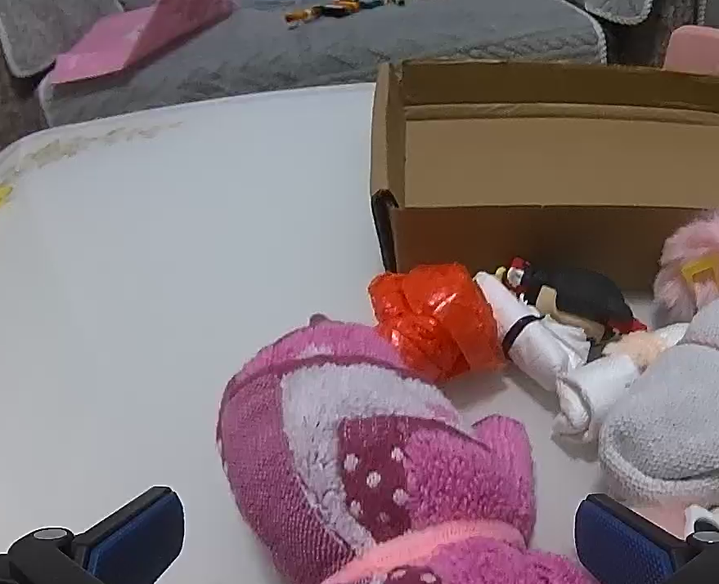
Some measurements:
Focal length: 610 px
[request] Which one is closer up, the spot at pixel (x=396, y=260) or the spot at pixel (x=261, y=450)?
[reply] the spot at pixel (x=261, y=450)
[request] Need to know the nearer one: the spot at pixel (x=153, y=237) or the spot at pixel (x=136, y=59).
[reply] the spot at pixel (x=153, y=237)
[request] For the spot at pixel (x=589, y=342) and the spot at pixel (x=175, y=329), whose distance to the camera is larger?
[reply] the spot at pixel (x=175, y=329)
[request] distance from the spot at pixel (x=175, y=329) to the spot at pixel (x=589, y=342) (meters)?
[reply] 0.177 m
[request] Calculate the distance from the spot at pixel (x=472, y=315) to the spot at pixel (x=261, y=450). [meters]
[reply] 0.107 m
